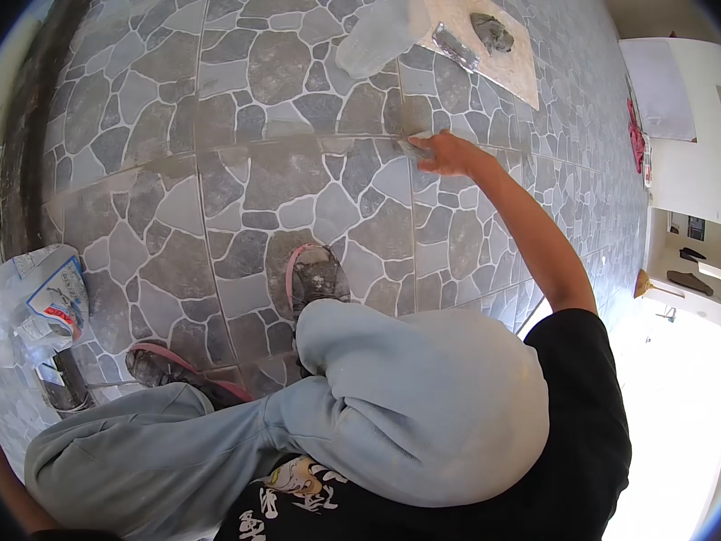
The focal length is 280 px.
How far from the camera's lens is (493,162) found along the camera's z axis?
0.36m

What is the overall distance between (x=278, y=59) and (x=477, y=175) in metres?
0.41

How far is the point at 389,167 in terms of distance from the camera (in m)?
0.52

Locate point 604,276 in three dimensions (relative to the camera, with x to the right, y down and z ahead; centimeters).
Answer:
(149.5, 3.7, 121.5)

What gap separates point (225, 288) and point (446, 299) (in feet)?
1.62

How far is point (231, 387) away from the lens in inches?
18.04

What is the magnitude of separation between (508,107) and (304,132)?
23.43 inches

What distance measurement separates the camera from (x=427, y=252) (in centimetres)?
60.1

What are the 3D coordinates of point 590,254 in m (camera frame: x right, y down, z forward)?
(1.131, -0.081, 1.023)

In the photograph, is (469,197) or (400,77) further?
(469,197)

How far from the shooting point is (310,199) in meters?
0.48

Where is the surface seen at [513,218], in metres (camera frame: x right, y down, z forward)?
(0.217, -0.074, 0.349)

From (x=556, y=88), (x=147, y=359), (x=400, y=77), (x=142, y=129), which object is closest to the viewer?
(x=142, y=129)

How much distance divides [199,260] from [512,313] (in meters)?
0.88

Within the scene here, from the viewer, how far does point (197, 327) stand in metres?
0.45

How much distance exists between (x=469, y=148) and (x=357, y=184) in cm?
21.7

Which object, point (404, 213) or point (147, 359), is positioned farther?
point (404, 213)

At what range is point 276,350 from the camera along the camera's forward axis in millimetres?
519

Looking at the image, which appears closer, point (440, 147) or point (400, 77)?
point (440, 147)

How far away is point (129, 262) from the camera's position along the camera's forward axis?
1.213 feet

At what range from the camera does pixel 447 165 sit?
0.41 meters

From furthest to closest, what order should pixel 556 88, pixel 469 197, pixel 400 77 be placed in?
pixel 556 88 → pixel 469 197 → pixel 400 77

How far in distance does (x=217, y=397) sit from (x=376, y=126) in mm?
581
